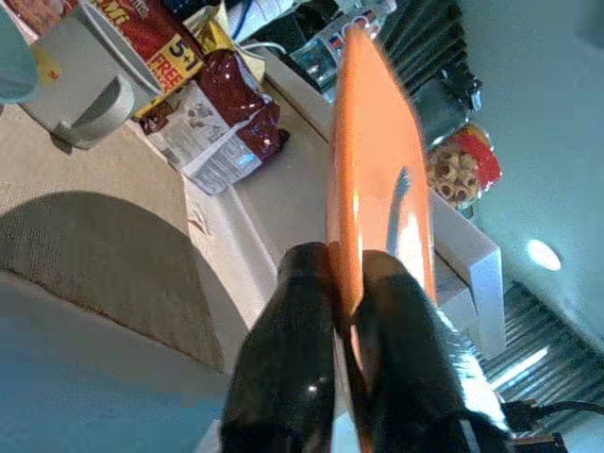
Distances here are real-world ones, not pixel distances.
range pixel x=37, y=197 to pixel x=48, y=276:
6.0 centimetres
grey mug in frame:
YES
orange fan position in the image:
orange fan not visible
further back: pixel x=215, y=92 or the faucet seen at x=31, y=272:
not in this picture
